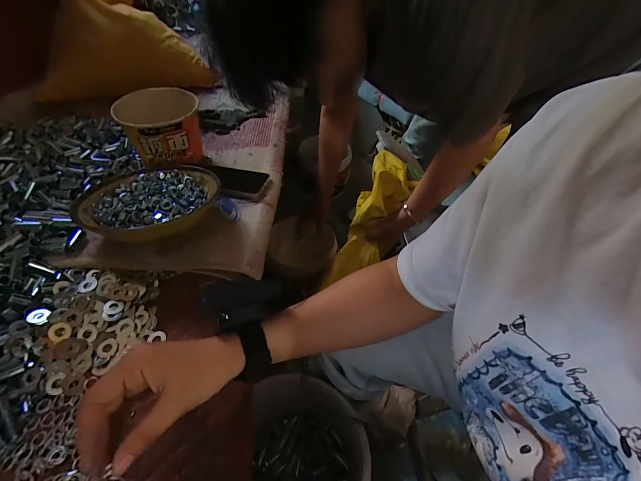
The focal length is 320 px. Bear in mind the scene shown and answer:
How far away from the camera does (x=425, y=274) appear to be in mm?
301

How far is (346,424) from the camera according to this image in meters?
0.70

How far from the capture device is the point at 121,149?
2.176 ft

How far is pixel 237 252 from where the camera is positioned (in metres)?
0.46

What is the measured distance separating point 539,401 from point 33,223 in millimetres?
615

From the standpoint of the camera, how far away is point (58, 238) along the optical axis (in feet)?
1.48

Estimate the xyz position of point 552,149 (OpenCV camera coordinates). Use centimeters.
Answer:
(14.6, -5.7, 20.3)

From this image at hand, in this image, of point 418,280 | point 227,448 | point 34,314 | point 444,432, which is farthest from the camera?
point 444,432

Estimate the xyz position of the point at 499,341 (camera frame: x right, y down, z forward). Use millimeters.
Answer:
(141, 79, 252)

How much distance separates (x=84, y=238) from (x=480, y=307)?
0.50m

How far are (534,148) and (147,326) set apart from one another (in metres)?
0.43

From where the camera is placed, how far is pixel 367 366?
1.361ft

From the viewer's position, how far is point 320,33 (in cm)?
39.2

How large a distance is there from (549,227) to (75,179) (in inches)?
26.02

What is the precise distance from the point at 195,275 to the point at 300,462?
47.0 centimetres

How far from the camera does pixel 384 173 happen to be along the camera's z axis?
2.146ft

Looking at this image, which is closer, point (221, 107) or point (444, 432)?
point (444, 432)

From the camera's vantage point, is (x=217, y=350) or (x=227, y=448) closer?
(x=217, y=350)

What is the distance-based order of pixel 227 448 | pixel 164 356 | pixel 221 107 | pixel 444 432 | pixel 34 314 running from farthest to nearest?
pixel 221 107 > pixel 444 432 > pixel 34 314 > pixel 227 448 > pixel 164 356

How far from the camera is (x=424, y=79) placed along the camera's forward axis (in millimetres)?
456

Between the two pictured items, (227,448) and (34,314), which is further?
(34,314)

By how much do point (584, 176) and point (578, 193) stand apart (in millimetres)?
10

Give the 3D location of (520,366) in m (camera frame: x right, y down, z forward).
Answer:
(0.150, 0.094, 0.241)
